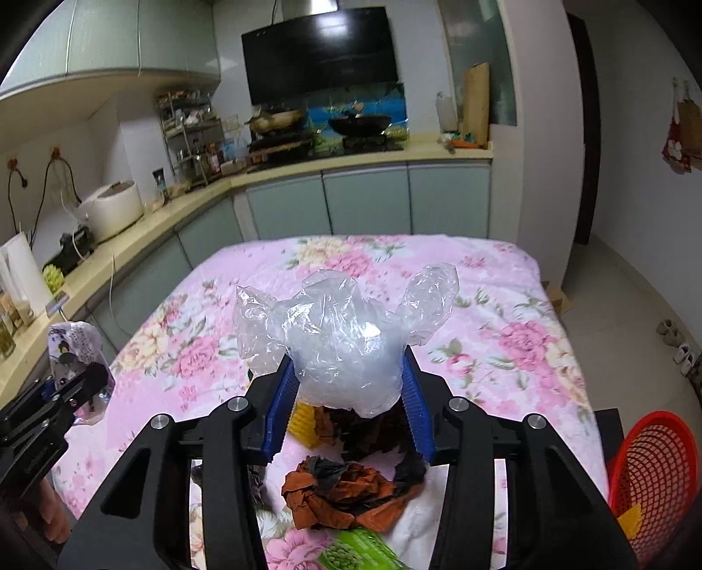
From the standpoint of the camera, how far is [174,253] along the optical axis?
74.8cm

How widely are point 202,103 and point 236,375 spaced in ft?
5.496

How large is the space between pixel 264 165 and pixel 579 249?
7.739ft

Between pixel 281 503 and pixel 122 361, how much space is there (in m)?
0.348

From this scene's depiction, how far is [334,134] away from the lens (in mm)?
1436

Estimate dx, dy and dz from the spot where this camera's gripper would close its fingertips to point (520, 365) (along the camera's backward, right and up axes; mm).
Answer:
(-101, 176, -44)

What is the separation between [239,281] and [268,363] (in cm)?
37.2

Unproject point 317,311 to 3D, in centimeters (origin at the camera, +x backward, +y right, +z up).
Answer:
(-12.2, -1.4, -1.1)

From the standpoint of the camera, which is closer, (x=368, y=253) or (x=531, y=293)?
(x=531, y=293)

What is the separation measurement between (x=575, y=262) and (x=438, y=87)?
1520 mm

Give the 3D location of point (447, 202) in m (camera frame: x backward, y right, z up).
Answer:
(-1.094, 0.435, 0.374)

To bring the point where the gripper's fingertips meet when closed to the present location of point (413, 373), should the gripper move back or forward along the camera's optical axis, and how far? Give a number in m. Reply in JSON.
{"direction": "back", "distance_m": 0.036}

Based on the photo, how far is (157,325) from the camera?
0.377 metres

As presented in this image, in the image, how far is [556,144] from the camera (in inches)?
25.42

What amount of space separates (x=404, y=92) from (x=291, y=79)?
0.650 metres

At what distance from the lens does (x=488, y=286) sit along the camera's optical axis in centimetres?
35.0

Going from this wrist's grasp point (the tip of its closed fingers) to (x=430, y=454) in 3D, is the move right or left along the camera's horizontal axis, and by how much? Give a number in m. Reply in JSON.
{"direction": "right", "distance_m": 0.021}

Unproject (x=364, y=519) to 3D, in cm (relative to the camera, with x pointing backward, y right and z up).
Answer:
(-11.3, 0.9, -13.4)

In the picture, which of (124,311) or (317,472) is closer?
(317,472)

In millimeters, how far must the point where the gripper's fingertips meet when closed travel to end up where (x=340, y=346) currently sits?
24

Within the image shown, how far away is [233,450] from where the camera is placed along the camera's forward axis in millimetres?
54

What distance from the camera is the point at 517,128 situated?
26.95 inches

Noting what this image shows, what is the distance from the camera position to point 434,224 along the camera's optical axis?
1161mm

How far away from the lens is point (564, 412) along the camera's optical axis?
0.561 feet

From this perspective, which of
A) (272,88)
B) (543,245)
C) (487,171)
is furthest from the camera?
(272,88)

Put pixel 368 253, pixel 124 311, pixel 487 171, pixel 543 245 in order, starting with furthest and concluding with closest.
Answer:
pixel 487 171
pixel 543 245
pixel 124 311
pixel 368 253

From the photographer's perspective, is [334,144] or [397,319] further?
[334,144]
